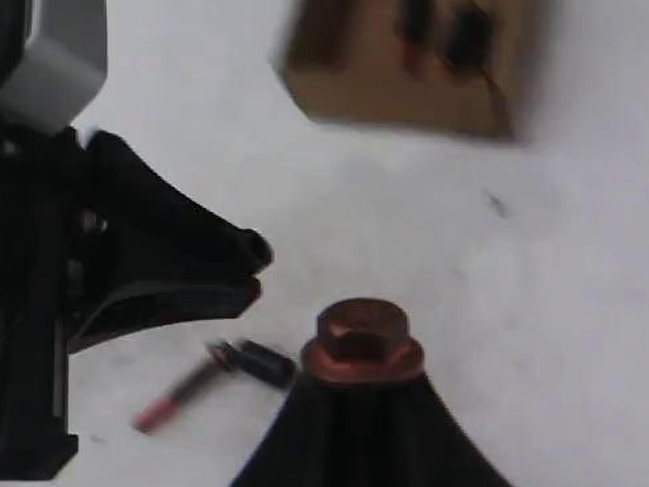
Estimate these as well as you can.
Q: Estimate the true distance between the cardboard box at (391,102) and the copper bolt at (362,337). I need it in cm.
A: 29.0 cm.
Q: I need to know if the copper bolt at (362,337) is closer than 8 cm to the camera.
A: No.
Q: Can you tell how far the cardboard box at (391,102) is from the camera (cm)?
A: 37.0 cm.
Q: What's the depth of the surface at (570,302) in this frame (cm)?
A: 31.8 cm.
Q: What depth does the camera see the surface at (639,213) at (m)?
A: 0.323 m.
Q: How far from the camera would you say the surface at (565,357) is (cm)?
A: 31.0 cm.
